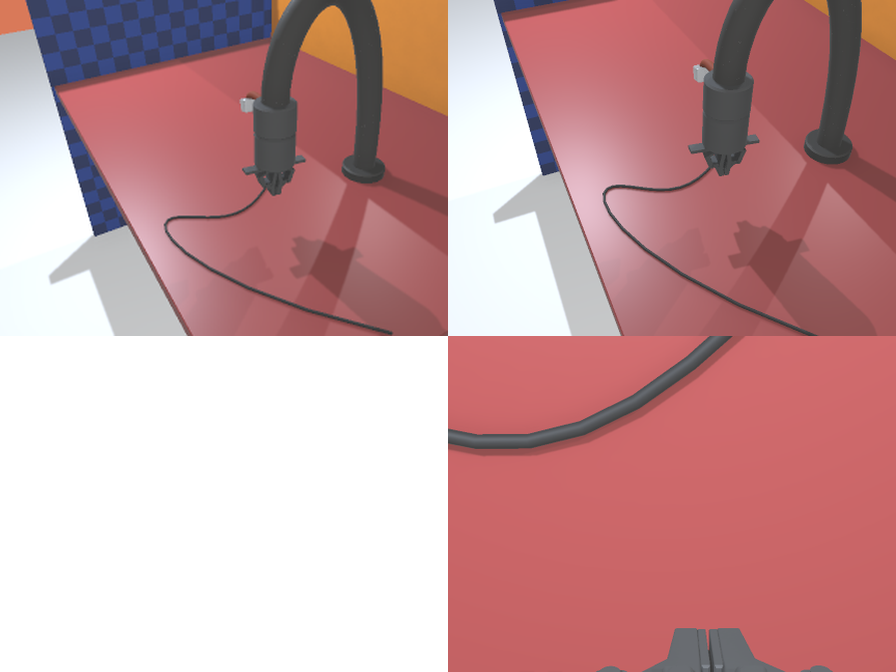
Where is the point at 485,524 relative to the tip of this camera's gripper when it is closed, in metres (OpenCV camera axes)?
(-0.080, -0.035, 0.063)

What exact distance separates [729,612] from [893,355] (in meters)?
0.112

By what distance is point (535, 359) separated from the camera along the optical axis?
0.618 feet

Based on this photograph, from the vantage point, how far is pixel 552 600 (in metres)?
0.218

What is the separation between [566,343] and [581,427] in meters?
0.029

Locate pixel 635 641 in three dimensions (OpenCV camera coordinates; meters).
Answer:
(-0.015, 0.056, 0.223)

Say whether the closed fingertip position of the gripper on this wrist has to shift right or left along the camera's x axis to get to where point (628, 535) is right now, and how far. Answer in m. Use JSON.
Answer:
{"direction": "left", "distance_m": 0.026}

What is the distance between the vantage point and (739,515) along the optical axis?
0.205 meters

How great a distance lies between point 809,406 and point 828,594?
7.5 cm

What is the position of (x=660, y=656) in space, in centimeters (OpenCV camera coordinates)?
(-0.4, 6.3, 22.5)

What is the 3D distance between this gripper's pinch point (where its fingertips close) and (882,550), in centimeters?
9.9

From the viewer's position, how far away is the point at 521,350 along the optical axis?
7.38 inches

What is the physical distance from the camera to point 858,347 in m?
0.186

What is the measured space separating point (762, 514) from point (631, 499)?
0.050 m

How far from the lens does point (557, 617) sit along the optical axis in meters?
0.220

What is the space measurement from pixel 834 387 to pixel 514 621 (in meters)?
0.152

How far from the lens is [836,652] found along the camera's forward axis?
224mm

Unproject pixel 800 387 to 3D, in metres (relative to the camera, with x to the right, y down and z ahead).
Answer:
(0.045, -0.040, 0.190)

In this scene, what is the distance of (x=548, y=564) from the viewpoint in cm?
21.3

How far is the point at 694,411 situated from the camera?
0.193 meters
